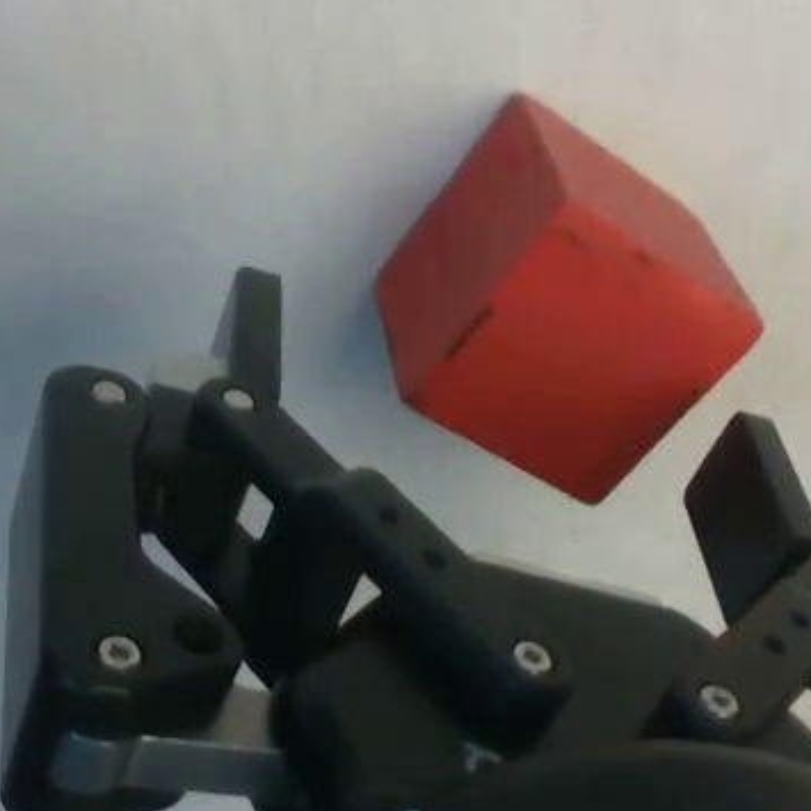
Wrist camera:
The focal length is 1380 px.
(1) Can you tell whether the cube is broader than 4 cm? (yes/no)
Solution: Yes
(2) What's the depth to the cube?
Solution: Depth: 24.5 cm.
